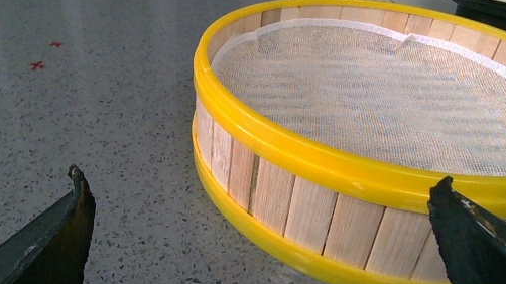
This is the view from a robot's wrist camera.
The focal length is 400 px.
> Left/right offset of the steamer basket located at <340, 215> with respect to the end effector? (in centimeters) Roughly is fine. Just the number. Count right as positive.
4
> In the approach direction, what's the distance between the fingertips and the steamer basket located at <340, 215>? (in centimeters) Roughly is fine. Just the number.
4
